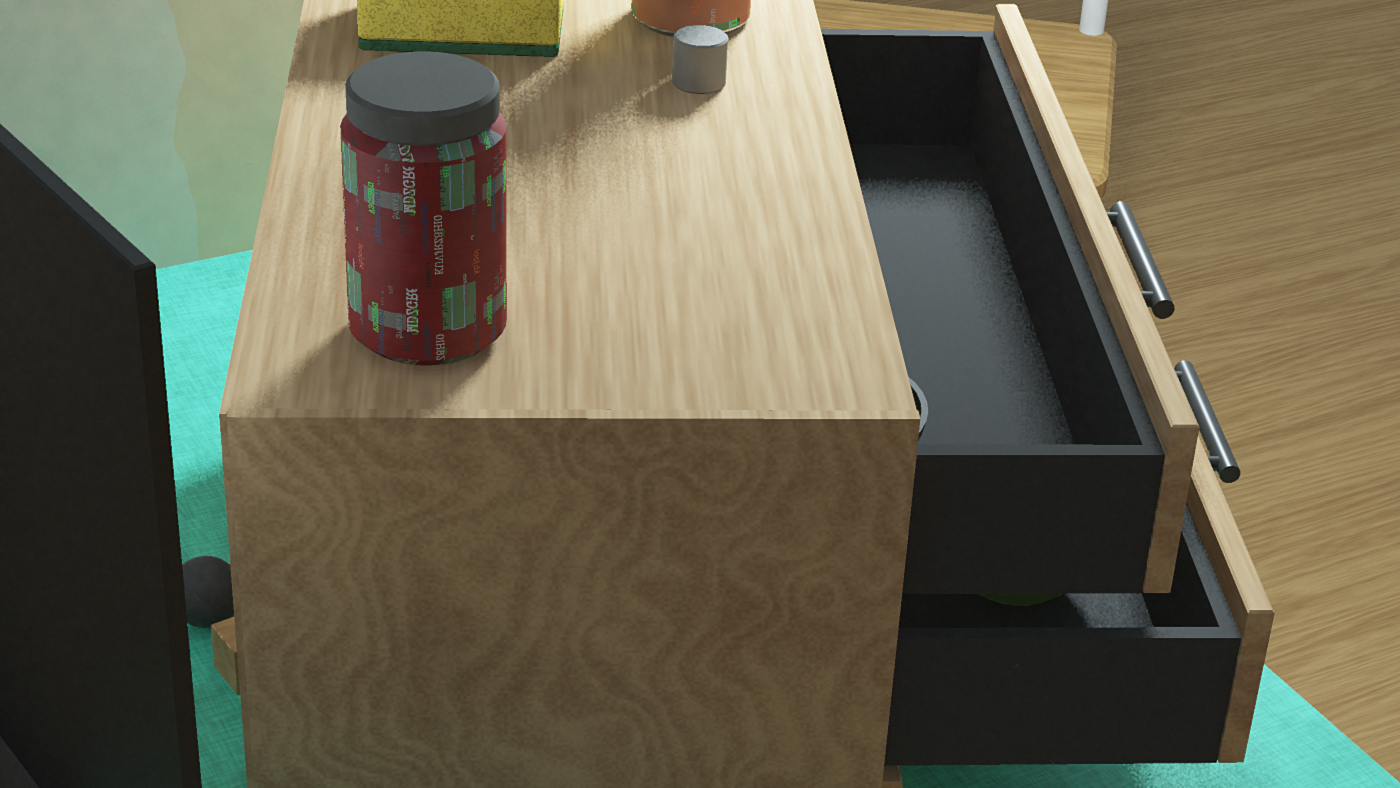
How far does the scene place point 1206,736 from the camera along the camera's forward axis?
110.8 centimetres

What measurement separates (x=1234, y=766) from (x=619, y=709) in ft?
1.265

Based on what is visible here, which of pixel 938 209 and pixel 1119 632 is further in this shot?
pixel 938 209

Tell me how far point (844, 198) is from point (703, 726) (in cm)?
26.6

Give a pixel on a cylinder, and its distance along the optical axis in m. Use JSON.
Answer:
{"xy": [699, 59], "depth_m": 1.243}

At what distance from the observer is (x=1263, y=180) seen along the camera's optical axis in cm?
348.1

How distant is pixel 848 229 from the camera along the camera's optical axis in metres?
1.133

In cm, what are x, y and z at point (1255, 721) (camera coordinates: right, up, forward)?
(30.1, -17.7, 130.8)

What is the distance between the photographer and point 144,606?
2.996 feet

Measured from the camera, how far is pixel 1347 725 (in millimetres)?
2433

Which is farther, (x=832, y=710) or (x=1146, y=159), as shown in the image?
(x=1146, y=159)

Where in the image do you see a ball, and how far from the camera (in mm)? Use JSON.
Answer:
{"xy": [207, 591], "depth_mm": 1316}

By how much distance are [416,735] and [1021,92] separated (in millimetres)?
508

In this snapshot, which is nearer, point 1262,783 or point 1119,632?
point 1119,632

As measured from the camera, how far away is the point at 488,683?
1052 mm

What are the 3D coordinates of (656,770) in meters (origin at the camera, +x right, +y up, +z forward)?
(-0.020, -0.169, 1.084)

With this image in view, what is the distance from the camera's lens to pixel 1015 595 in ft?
3.877

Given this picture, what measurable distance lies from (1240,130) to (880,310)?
267.9 centimetres

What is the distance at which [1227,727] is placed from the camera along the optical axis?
1.103 meters
